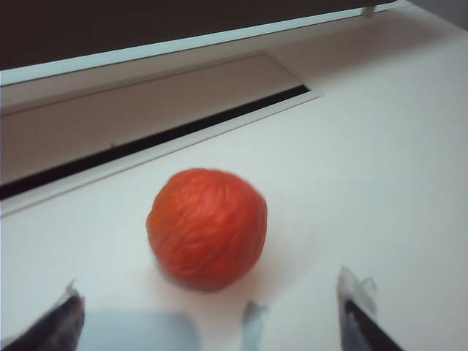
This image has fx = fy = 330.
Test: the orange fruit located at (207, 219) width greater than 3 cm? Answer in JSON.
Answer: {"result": true}
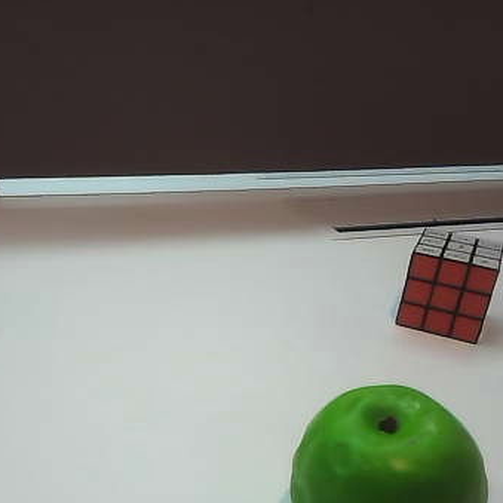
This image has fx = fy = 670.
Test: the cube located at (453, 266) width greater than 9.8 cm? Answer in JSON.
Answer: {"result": false}
